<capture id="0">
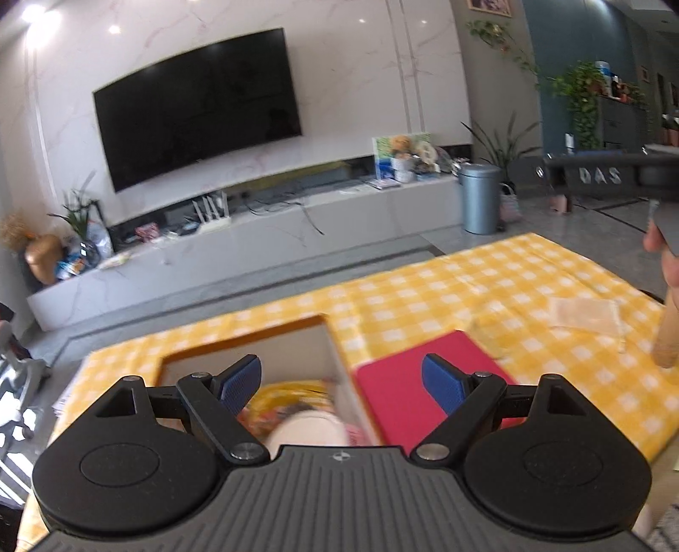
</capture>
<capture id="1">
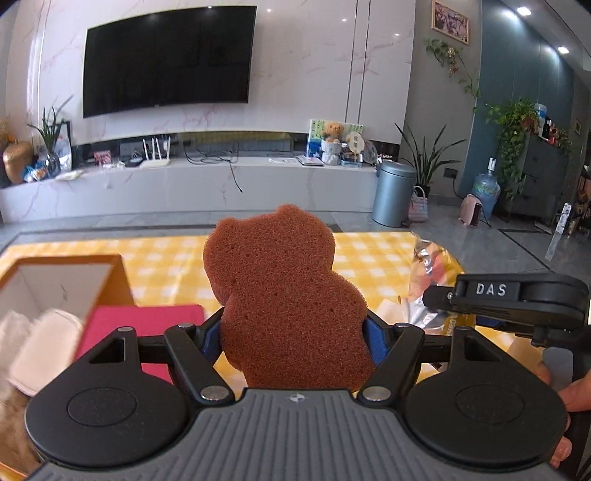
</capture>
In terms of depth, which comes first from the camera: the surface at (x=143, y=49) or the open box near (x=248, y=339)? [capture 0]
open box near (x=248, y=339)

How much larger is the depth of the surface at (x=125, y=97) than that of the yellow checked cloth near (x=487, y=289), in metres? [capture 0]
0.70

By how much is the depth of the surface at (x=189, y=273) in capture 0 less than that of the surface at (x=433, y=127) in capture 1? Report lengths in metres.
0.26

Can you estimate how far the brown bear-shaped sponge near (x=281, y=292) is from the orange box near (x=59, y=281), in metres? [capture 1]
0.37

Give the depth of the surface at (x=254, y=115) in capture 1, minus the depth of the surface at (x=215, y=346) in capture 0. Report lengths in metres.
1.29

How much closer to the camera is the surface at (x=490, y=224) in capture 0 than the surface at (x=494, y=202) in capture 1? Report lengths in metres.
0.36

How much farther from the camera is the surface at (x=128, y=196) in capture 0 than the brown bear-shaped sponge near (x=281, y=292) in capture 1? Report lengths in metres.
1.45

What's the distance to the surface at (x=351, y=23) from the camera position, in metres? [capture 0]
1.39

